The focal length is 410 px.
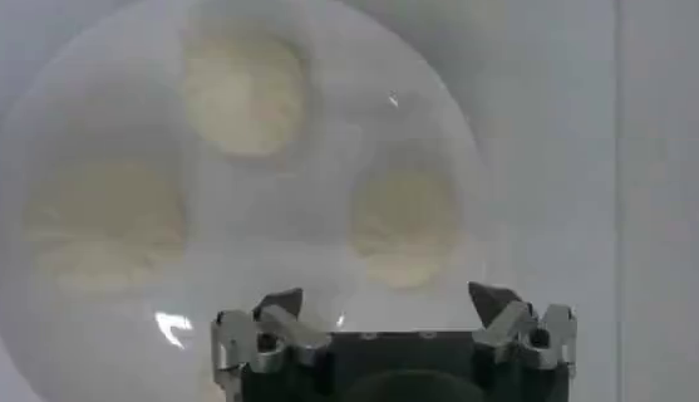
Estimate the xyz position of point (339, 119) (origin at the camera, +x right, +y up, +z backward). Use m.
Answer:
(-0.007, 0.057, -0.290)

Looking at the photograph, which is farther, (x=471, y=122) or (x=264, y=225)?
(x=471, y=122)

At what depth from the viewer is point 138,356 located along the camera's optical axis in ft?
0.87

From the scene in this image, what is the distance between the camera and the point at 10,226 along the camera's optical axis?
237mm

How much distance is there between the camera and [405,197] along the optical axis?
0.30 metres

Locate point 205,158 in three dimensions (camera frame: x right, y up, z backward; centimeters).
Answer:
(-9.4, 2.8, -27.2)

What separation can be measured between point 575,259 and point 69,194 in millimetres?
379

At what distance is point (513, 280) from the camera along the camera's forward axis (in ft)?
1.08

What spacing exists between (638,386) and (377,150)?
32.4 centimetres

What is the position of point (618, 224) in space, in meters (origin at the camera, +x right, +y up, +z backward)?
(0.243, -0.021, -0.355)

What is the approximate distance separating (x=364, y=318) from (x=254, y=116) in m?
0.16

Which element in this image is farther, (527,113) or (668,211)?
(668,211)

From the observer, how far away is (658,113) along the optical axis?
36.3 cm

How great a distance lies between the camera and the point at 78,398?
25.7 centimetres

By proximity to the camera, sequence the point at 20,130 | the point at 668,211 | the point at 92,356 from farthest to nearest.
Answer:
the point at 668,211
the point at 92,356
the point at 20,130

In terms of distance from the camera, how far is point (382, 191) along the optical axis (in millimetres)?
299

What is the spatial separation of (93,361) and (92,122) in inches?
5.72

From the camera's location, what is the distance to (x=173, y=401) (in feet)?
0.88

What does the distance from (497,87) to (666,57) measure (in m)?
0.19

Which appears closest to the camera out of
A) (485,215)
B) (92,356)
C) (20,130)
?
(20,130)

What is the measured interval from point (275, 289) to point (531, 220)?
21.3cm

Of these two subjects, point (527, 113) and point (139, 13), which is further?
point (527, 113)

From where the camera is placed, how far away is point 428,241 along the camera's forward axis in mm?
306
